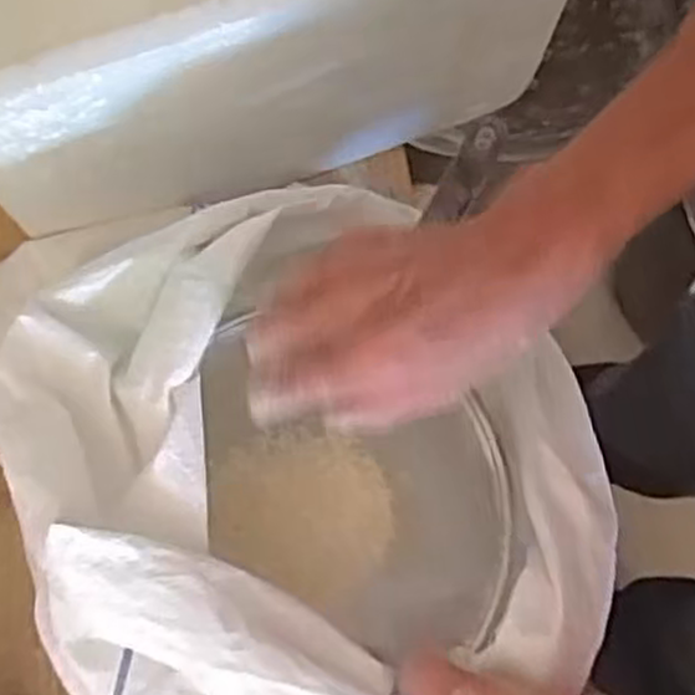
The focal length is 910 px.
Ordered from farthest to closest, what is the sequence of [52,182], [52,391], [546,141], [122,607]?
[546,141] → [52,182] → [52,391] → [122,607]

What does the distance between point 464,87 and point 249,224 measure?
0.278 m

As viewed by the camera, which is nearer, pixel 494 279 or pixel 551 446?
pixel 494 279

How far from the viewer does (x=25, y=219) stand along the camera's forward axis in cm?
67.7

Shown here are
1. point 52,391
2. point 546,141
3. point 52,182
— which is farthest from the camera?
point 546,141

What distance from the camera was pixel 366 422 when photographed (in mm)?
475

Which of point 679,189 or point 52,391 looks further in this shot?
point 52,391

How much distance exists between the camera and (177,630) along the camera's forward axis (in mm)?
421

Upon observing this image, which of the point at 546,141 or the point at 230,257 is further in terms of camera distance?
the point at 546,141

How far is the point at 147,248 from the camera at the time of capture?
51.9 centimetres

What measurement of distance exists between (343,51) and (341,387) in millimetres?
262

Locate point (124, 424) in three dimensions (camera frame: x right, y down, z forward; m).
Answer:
(-0.115, 0.036, 0.481)

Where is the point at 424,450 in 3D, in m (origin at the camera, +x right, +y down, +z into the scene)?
(0.044, 0.055, 0.557)

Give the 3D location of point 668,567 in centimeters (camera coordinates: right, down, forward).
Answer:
(39.1, 25.5, 122.9)

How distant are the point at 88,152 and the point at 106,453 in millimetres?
231

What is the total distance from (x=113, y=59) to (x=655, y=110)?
302 millimetres

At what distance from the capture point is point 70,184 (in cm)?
64.0

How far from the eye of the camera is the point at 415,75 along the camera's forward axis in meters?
0.663

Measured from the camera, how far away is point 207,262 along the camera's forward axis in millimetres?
508

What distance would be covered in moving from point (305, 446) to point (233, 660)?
17.0 centimetres

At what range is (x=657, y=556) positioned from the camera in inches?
48.30

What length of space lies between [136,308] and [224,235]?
6.5 cm

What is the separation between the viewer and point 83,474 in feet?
1.479
